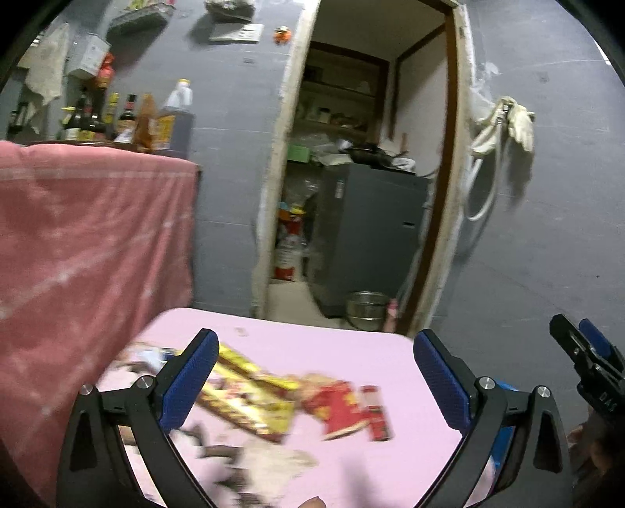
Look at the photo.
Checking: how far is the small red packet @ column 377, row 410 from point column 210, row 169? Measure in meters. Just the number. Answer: 0.728
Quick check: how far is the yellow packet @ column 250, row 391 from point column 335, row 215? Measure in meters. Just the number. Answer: 1.107
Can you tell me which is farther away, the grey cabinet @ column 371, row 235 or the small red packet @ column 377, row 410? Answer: grey cabinet
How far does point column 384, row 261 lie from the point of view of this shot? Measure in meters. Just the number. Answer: 1.268
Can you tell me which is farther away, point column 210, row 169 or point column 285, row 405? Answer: point column 210, row 169
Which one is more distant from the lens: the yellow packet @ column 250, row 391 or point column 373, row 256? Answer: point column 373, row 256
